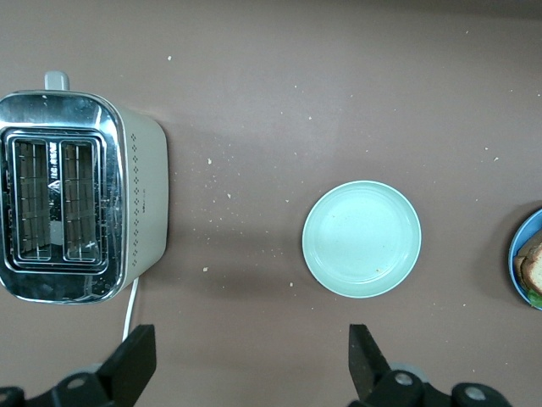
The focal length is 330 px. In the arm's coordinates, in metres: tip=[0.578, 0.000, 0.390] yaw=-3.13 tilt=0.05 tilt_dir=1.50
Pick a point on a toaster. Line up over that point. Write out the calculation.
Toaster: pixel (83, 158)
Going straight down, the gripper lands at: (268, 211)
Error right in the image ≈ -0.216 m
Error up in the image ≈ 0.092 m
Image right, in the arm's axes = (cos(yaw), sin(yaw)) = (cos(-3.13), sin(-3.13)) = (-1.000, -0.012)
Image up, in the arm's axes = (-sin(yaw), cos(yaw)) = (0.012, -1.000)
Move = error right × image right + error up × image up = -0.216 × (-1.000, -0.012) + 0.092 × (0.012, -1.000) = (0.217, -0.089) m
Target = tip + move = (0.578, 0.000) + (0.217, -0.089) = (0.795, -0.089) m
Length of the move = √(0.217² + (-0.089)²) = 0.235 m
Lined up before the move (within 0.02 m)? 0.235 ≥ 0.02, so no
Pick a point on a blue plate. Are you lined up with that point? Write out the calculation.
Blue plate: pixel (362, 231)
Going straight down, the gripper lands at: (268, 211)
Error right in the image ≈ 0.159 m
Error up in the image ≈ -0.036 m
Image right, in the arm's axes = (cos(yaw), sin(yaw)) = (cos(-3.13), sin(-3.13)) = (-1.000, -0.012)
Image up, in the arm's axes = (-sin(yaw), cos(yaw)) = (0.012, -1.000)
Move = error right × image right + error up × image up = 0.159 × (-1.000, -0.012) + (-0.036) × (0.012, -1.000) = (-0.159, 0.034) m
Target = tip + move = (0.578, 0.000) + (-0.159, 0.034) = (0.419, 0.034) m
Length of the move = √((-0.159)² + 0.034²) = 0.163 m
Lined up (within 0.02 m)? 0.163 ≥ 0.02, so no
